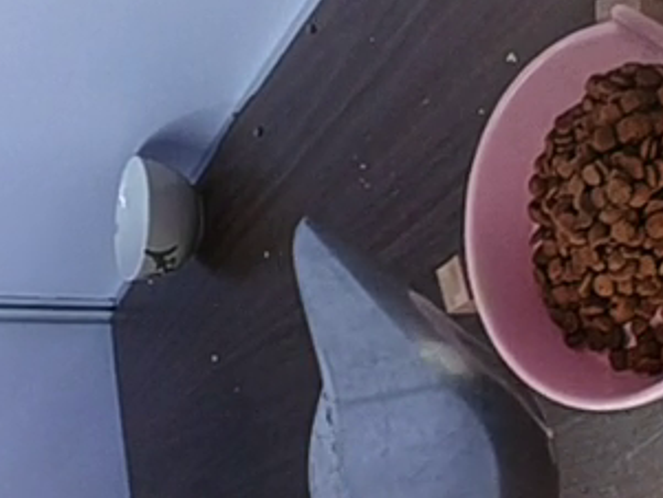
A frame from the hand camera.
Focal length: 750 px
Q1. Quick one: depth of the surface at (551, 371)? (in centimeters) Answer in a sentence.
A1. In camera coordinates, the surface at (551, 371) has a depth of 25.3 centimeters.

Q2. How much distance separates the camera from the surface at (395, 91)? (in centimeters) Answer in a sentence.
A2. Looking through the camera, the surface at (395, 91) is about 43.0 centimeters away.

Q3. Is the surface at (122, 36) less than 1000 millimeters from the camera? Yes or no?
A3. yes

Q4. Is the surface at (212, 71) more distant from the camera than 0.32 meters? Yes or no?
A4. yes

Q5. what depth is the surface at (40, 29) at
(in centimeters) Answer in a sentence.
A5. In this image, the depth of the surface at (40, 29) is roughly 54.1 centimeters.

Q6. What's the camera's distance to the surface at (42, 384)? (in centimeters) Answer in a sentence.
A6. The camera sees the surface at (42, 384) at a depth of 97.1 centimeters.

